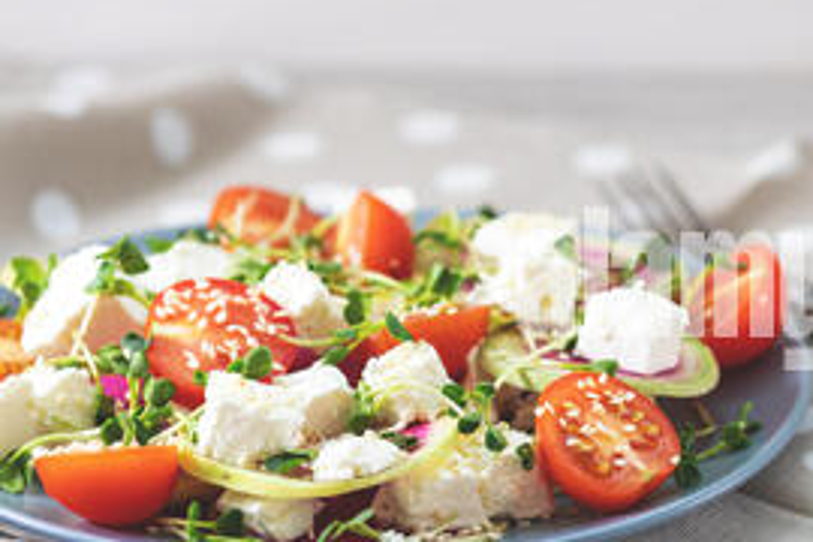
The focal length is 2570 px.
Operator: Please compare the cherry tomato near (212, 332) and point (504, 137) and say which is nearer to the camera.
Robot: The cherry tomato near (212, 332)
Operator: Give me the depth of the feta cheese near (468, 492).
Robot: Approximately 62.1 centimeters
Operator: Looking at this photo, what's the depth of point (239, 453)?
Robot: Approximately 62.0 centimeters
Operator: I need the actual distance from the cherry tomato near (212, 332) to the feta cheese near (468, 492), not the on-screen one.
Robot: Approximately 8.8 centimeters
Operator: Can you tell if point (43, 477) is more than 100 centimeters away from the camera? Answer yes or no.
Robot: No
